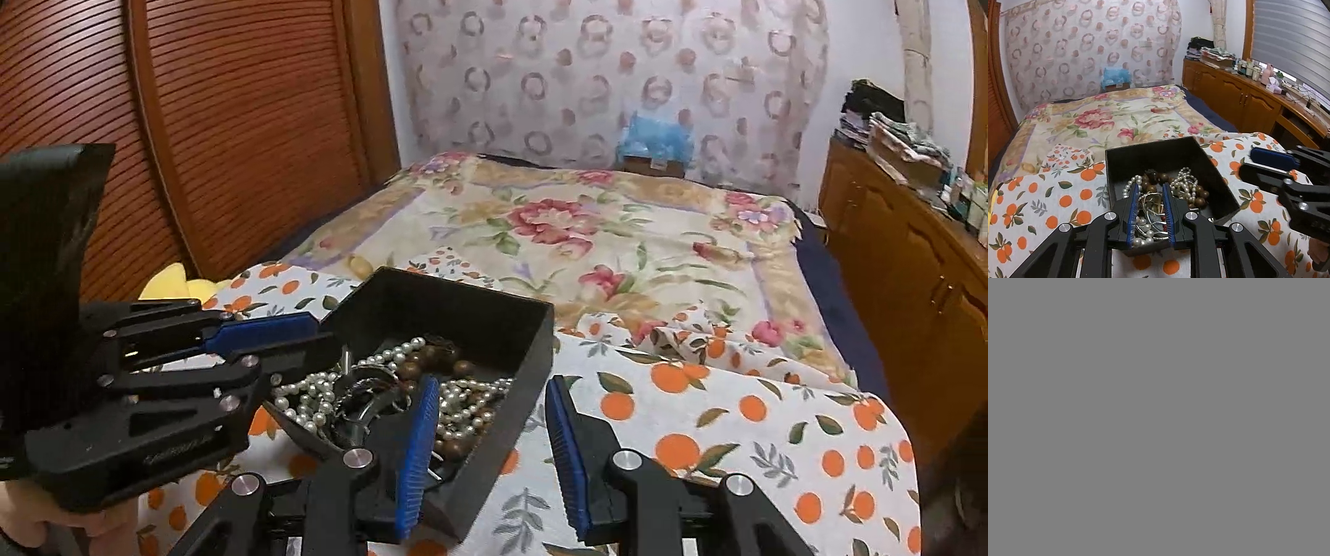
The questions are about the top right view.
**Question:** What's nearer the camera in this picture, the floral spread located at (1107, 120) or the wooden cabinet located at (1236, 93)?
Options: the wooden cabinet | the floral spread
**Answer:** the floral spread

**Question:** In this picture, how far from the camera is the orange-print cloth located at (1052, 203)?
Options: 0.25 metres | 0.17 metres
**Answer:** 0.17 metres

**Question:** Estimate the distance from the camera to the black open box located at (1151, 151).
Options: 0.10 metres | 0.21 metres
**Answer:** 0.21 metres

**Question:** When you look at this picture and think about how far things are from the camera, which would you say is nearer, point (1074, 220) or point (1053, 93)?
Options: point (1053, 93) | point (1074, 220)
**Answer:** point (1074, 220)

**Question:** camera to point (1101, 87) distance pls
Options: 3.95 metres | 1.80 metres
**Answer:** 1.80 metres

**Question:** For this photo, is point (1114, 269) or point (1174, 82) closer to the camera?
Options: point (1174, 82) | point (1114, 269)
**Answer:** point (1114, 269)

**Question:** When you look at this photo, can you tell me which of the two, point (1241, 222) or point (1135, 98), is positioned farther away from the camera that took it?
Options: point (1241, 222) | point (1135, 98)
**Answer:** point (1135, 98)

